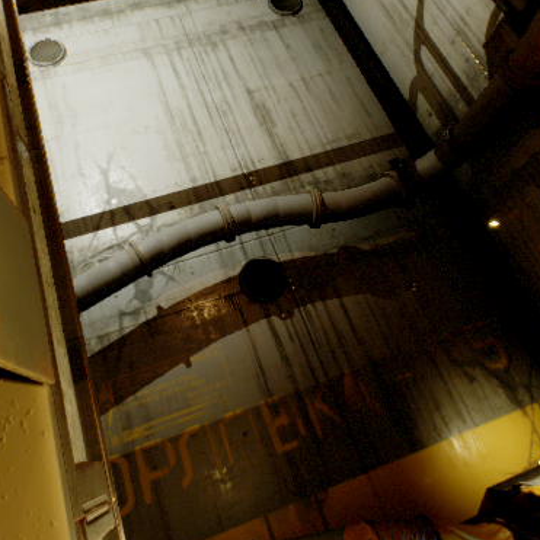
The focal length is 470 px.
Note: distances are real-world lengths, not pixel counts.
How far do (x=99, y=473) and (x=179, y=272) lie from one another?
668 centimetres

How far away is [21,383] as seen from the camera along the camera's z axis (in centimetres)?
112

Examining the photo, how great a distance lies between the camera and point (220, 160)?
29.5 feet

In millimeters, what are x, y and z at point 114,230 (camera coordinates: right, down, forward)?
(-2866, -742, 8240)

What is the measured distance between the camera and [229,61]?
32.5 ft

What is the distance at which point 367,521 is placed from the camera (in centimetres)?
644

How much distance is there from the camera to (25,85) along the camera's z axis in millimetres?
2151

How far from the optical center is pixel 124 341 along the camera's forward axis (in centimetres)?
764

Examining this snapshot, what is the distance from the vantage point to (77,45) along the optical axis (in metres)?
9.56

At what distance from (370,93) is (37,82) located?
7195 mm

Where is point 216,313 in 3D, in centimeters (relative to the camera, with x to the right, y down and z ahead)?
(-95, 70, 799)

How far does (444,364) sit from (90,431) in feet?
24.4

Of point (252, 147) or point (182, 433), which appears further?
point (252, 147)

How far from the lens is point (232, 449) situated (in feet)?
24.1

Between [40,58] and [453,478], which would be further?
[40,58]

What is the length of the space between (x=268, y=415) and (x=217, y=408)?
0.80 meters

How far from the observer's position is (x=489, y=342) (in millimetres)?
8447

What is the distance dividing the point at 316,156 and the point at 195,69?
11.0ft

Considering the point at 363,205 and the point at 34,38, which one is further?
the point at 34,38

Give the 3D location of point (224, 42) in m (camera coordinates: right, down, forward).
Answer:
(-1.05, -5.22, 10.07)

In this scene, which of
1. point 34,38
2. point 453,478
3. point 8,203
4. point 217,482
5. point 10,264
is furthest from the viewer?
point 34,38

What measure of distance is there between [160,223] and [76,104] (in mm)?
3339

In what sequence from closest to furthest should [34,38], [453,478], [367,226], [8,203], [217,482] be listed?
1. [8,203]
2. [217,482]
3. [453,478]
4. [367,226]
5. [34,38]
